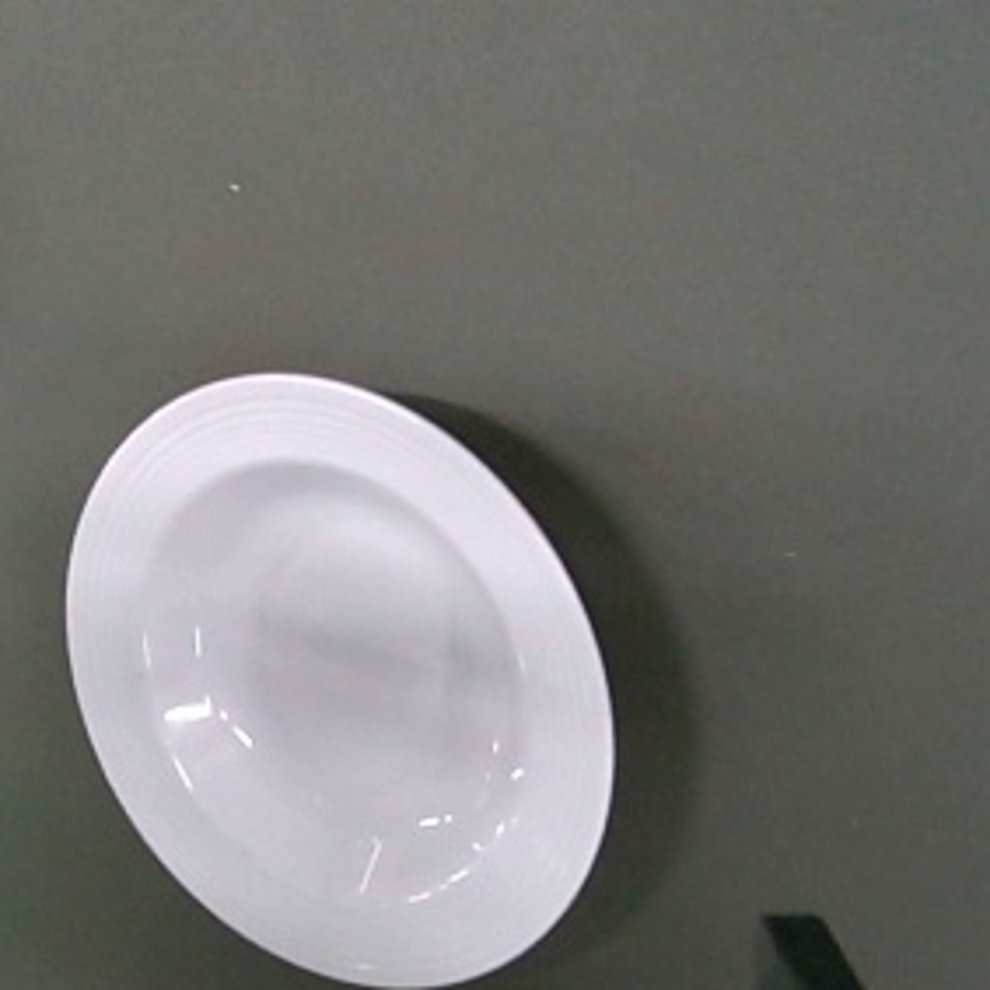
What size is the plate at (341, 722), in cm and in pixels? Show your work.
Actual span ≈ 21.5 cm
Edges: (197, 394), (486, 973)
Apparent span = √((486 - 197)² + (973 - 394)²) = 647 px
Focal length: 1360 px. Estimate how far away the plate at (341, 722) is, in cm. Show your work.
Distance from the camera = focal length × actual span / apparent span = 1360 × 21.5 / 647 = 45.2 cm
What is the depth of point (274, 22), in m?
0.45
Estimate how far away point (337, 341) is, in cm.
46.2
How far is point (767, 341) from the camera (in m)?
0.39
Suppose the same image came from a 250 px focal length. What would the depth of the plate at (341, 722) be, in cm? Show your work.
Distance from the camera = focal length × actual span / apparent span = 250 × 21.5 / 647 = 8.3 cm
